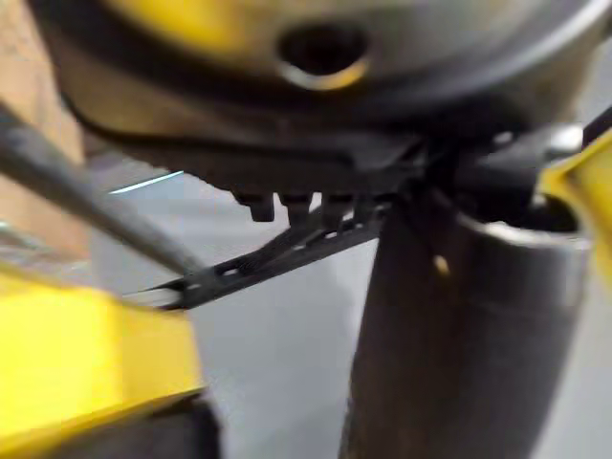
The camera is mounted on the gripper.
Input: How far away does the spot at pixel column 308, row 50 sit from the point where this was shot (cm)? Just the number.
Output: 4.2
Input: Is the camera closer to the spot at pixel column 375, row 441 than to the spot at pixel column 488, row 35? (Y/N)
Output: N
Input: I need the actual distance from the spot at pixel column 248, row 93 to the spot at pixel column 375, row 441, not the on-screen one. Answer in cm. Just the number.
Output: 8.4
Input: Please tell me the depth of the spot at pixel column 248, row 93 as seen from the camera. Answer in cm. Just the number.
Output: 4.6
